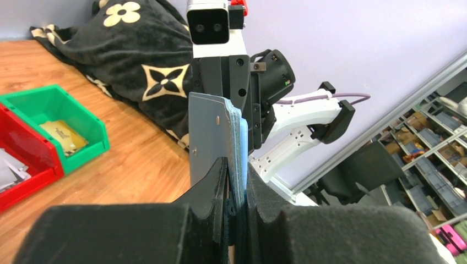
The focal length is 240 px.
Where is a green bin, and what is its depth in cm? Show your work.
Pixel: (41, 104)
Endpoints: (31, 89), (93, 158)
Apparent span = √((93 - 31)² + (158 - 89)²) = 93 px
Physical span ≈ 18.6 cm
Distance from the camera = focal length × physical span / apparent span = 240 × 18.6 / 93 = 48.0 cm
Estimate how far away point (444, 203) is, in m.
3.72
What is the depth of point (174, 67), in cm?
69.1
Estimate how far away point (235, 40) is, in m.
0.26
